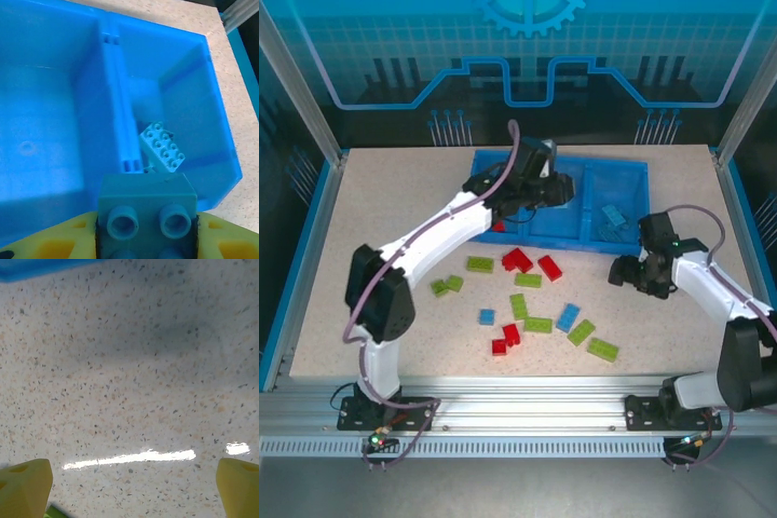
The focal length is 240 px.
does the light-blue brick seen at (146, 237) sit further than 6 cm away from the lens
Yes or no? yes
Say the depth of the spot at pixel (241, 10). Give it in centimetres. Use a full sentence. The spot at pixel (241, 10) has a depth from the camera of 59.6 cm.
Kindly provide the distance between the spot at pixel (239, 173) and the light-blue brick seen at (146, 237). Give it in centimetres. Use a full sentence. The real-world distance between the spot at pixel (239, 173) and the light-blue brick seen at (146, 237) is approximately 24.9 cm.
Ranking the matching brick seen at (163, 148) and the spot at pixel (189, 219) by distance from the camera, which comes out farther? Use a full sentence. Of the matching brick seen at (163, 148) and the spot at pixel (189, 219), the one farther from the camera is the matching brick seen at (163, 148).
Work out how far the tray seen at (19, 25) is from the camera's viewpoint. Give it in centimetres. Use a full sentence. The tray seen at (19, 25) sits 25.8 cm from the camera.
is the spot at pixel (180, 44) behind the spot at pixel (50, 19) depth-wise
Yes or no? yes
What's the depth to the spot at pixel (239, 173)? Give it in centimetres. Use a full sentence. Relative to the camera, the spot at pixel (239, 173) sits at a depth of 28.9 cm.
At what distance from the camera does the spot at pixel (6, 176) appear? Give it in centimetres. Use a full sentence. The distance between the camera and the spot at pixel (6, 176) comes out to 27.4 cm.
